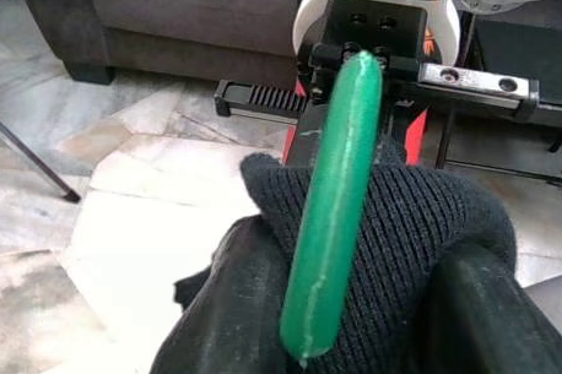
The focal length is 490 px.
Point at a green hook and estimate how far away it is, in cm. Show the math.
Pixel: (325, 248)
Edge pixels: (301, 363), (366, 52)
Span in pixels = sqrt((366 - 301)**2 + (363 - 52)**2) = 318 px
Actual span ~ 4.6 cm
Depth = focal length * actual span / span in pixels = 490 * 4.6 / 318 = 7.1 cm
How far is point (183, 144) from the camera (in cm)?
136.7
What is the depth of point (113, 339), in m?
0.963
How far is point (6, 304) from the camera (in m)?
0.976
